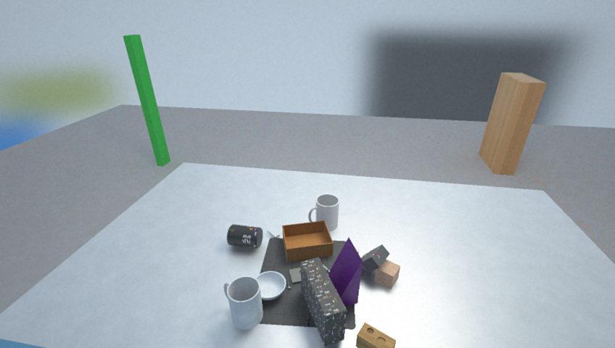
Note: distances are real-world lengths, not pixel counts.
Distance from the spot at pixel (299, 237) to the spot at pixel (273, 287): 24.2 cm
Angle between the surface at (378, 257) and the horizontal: 37°
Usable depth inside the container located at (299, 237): 5.3 cm
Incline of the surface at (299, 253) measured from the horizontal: 90°
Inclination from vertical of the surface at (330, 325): 0°
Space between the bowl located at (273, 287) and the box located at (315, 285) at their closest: 4.4 cm
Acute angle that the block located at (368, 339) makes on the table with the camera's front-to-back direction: 54°
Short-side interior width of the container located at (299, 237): 12.2 cm
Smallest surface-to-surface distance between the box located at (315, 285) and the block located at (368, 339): 3.0 cm
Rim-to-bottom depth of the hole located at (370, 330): 0.8 cm
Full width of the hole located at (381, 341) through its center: 2.2 cm
